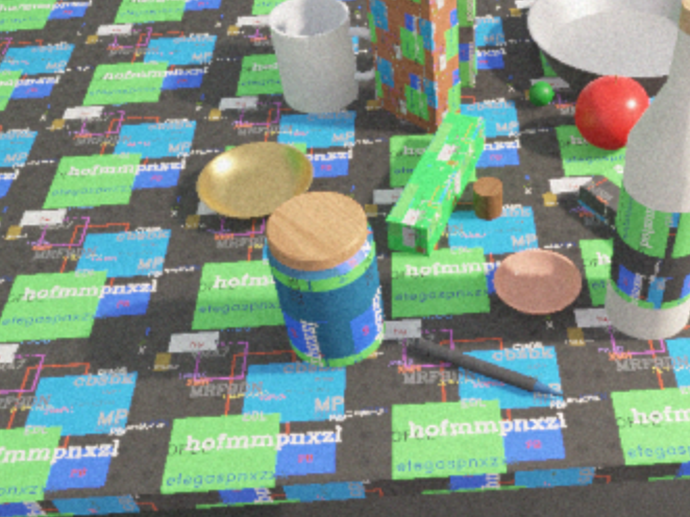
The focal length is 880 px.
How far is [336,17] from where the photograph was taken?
3.443 feet

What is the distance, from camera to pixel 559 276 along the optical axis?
2.668ft

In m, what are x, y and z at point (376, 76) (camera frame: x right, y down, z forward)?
(0.037, -0.205, 1.018)

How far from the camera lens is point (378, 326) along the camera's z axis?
0.77m

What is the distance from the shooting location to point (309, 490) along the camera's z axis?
708 mm

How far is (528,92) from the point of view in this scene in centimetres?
103.5

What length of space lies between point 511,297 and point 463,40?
0.35 m

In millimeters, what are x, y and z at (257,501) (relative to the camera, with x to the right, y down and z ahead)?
(-71, 198, 720)

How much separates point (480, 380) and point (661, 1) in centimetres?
63.1

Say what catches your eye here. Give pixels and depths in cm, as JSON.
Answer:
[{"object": "bowl", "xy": [536, 282], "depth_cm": 81.5}]

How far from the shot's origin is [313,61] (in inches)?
39.49

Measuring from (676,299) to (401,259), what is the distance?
268mm

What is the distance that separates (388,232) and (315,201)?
0.15 meters

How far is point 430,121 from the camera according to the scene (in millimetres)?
991

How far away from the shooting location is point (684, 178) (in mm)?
627
